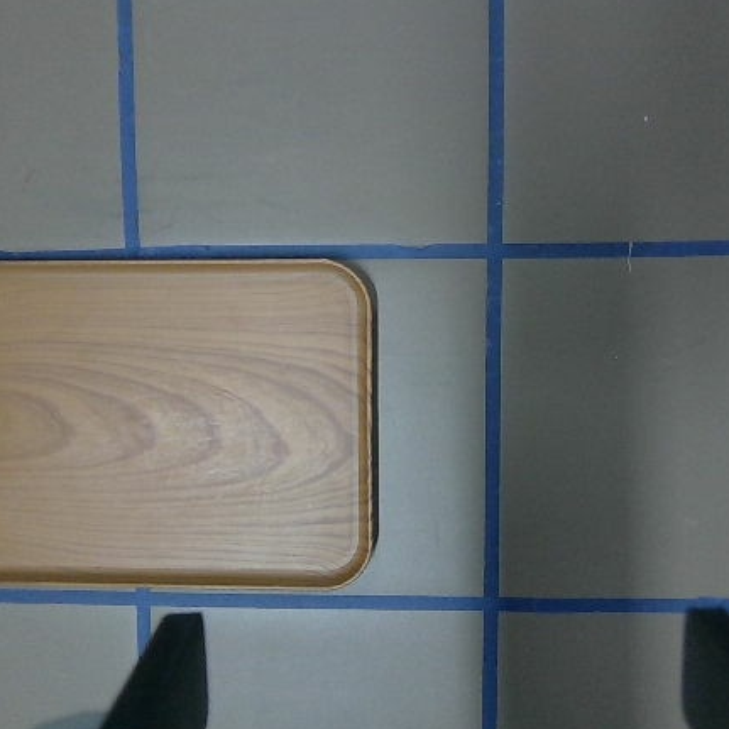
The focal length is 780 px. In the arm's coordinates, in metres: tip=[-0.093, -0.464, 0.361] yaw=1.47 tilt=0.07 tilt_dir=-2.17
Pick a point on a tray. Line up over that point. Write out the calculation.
Tray: pixel (146, 422)
Spot straight below the gripper: (429, 392)
Offset right in the picture ≈ -0.193 m
Offset up in the picture ≈ -0.020 m
Picture right, in the arm's axes = (cos(yaw), sin(yaw)) = (cos(1.47), sin(1.47)) = (0.101, 0.995)
Picture up, in the arm's axes = (-sin(yaw), cos(yaw)) = (-0.995, 0.101)
Move = offset right · picture right + offset up · picture up = -0.193 · (0.101, 0.995) + (-0.020) · (-0.995, 0.101) = (0.000, -0.194) m
Goal = tip + move = (-0.093, -0.464) + (0.000, -0.194) = (-0.093, -0.658) m
Distance to move = √(0.000² + (-0.194)²) = 0.194 m
Lined up before moving (within 0.02 m)? 0.194 ≥ 0.02, so no
